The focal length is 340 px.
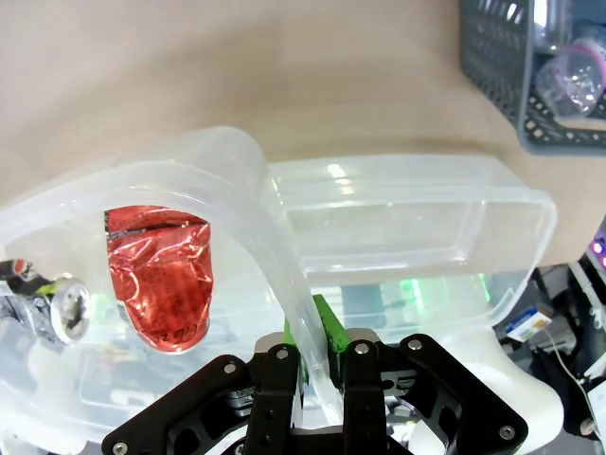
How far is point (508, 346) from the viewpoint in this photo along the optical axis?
173.2 centimetres

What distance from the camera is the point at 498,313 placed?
361 mm

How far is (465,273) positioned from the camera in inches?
17.72

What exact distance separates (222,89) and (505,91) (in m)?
0.231

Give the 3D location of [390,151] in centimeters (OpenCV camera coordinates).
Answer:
(8.6, -8.3, 32.8)

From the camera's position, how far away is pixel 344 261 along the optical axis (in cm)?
43.5

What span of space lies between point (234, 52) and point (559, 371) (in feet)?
8.104

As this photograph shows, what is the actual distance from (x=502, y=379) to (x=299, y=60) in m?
0.508

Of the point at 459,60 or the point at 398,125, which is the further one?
the point at 398,125

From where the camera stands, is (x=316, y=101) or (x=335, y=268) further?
(x=335, y=268)

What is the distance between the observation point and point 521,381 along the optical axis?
419 millimetres

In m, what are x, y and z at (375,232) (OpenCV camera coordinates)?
(0.085, -0.002, 0.402)

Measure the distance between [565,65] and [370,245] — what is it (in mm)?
296

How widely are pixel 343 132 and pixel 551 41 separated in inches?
8.22

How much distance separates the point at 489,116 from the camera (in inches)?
11.70

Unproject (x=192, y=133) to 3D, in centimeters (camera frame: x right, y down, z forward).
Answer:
(-10.4, -9.5, 30.4)

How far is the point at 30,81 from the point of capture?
0.254 metres

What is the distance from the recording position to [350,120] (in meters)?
0.307

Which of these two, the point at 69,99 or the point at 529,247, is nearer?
the point at 69,99

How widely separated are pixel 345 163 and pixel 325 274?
0.176 meters

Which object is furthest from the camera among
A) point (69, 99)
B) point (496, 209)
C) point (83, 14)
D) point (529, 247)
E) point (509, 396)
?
point (509, 396)

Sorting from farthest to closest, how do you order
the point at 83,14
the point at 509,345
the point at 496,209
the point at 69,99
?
the point at 509,345 → the point at 496,209 → the point at 69,99 → the point at 83,14

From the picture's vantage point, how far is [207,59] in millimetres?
264
